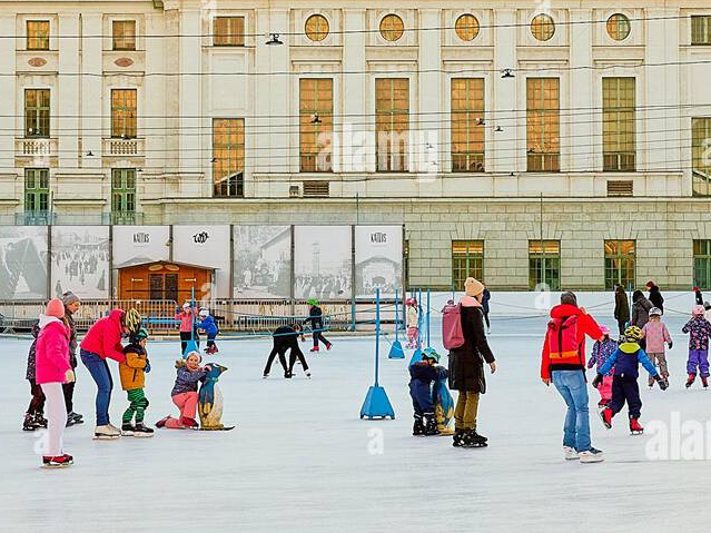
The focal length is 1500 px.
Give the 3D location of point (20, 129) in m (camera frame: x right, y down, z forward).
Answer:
(-15.29, -6.25, 68.72)

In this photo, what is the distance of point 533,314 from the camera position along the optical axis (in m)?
57.3

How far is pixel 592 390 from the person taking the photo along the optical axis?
84.5 feet

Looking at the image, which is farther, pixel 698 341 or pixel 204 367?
pixel 698 341

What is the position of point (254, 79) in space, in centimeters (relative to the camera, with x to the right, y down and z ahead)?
(-450, -831, 6672)

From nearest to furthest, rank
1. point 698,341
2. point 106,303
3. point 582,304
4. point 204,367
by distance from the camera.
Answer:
1. point 204,367
2. point 698,341
3. point 106,303
4. point 582,304

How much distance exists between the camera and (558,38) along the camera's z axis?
66888 mm

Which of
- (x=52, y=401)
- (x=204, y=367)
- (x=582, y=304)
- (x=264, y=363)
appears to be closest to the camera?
(x=52, y=401)

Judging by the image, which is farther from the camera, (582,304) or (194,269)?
(582,304)

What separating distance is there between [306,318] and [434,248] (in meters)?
27.9

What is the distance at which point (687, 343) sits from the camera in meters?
41.0

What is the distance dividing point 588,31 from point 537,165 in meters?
6.40

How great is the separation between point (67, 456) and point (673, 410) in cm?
976

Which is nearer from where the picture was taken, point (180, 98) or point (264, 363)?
point (264, 363)

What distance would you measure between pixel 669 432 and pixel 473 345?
3386mm

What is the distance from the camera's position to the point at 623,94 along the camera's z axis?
67010mm

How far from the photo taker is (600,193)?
66.6 m

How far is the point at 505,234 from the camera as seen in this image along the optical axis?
6653cm

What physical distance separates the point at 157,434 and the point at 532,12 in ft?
167

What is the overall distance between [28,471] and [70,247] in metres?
30.1

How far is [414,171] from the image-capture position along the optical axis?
219ft

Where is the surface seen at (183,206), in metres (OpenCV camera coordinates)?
(-7.58, -2.65, 66.25)

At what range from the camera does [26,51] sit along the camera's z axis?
68.8m
